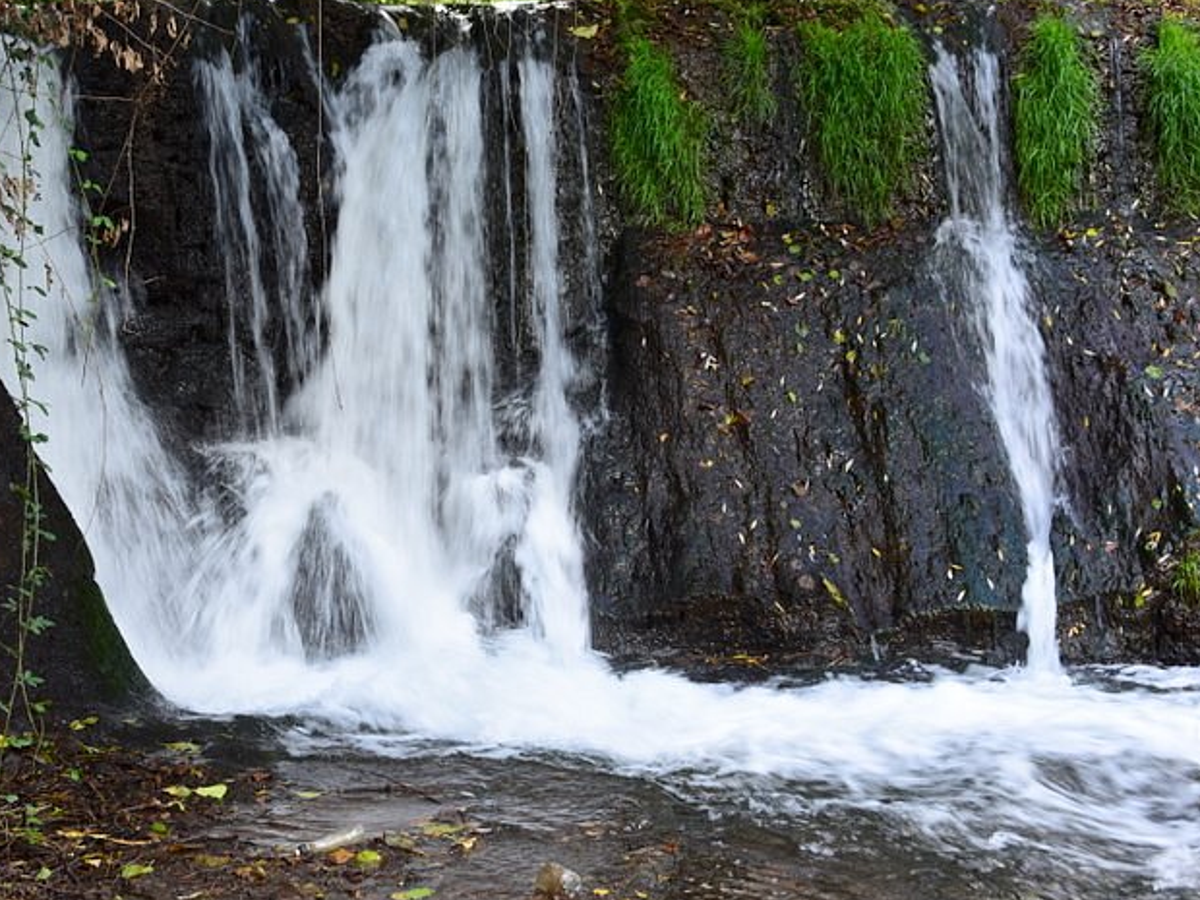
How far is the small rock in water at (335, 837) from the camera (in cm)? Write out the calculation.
Edges: (305, 850), (366, 831)
Actual size ≈ 20.8 cm
Size in the image = √((366 − 305)² + (850 − 831)²) = 64 px
Focal length ≈ 1320 px
Depth = focal length × actual size ÷ size in the image = 1320 × 20.8 ÷ 64 = 429.0 cm
